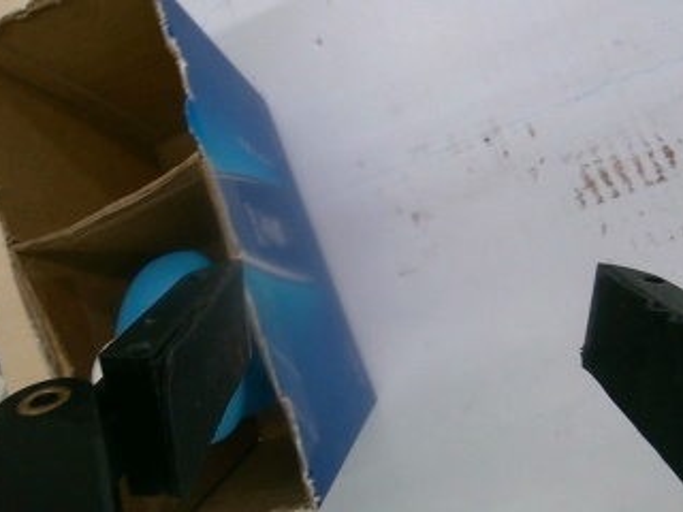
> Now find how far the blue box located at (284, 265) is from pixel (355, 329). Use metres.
0.116
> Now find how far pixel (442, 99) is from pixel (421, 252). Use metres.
0.116
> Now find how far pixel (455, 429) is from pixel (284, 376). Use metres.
0.188
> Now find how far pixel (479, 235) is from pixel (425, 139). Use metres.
0.082
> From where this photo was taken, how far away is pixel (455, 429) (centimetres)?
32.9
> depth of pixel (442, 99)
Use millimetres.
340
